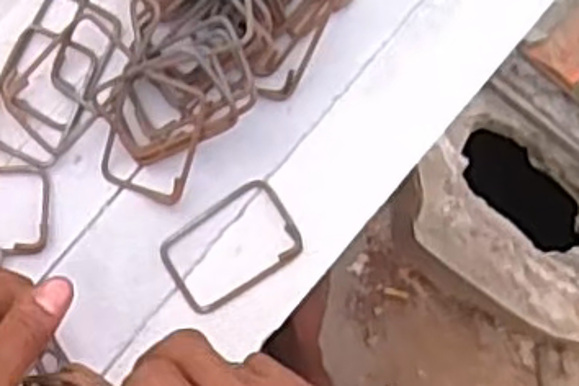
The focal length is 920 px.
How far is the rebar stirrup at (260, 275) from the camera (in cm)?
66.4
